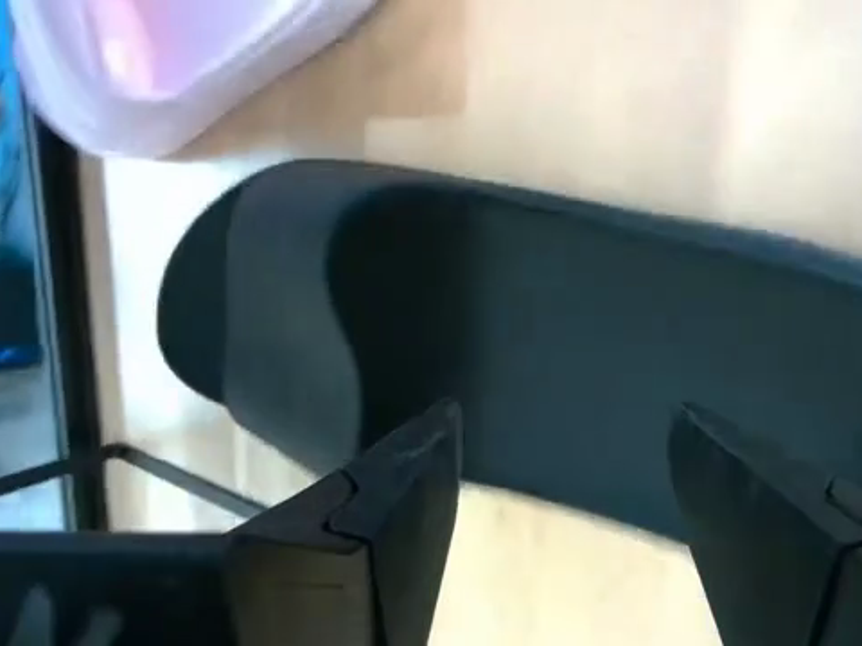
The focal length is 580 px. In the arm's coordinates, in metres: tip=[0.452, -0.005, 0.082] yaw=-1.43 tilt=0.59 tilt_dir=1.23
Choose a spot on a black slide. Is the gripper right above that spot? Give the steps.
Black slide: pixel (433, 262)
Spot straight below the gripper: (675, 372)
Gap right in the image ≈ -0.076 m
Gap up in the image ≈ 0.033 m
Image right, in the arm's axes = (cos(yaw), sin(yaw)) = (cos(-1.43), sin(-1.43)) = (0.140, -0.990)
Image up, in the arm's axes = (-sin(yaw), cos(yaw)) = (0.990, 0.140)
Move = gap right * image right + gap up * image up = -0.076 * (0.140, -0.990) + 0.033 * (0.990, 0.140) = (0.022, 0.080) m
New position = tip + move = (0.452, -0.005) + (0.022, 0.080) = (0.474, 0.075) m
Length of the move = sqrt(0.022^2 + 0.080^2) = 0.083 m
Lined up (within 0.02 m)? 0.083 >= 0.02, so no
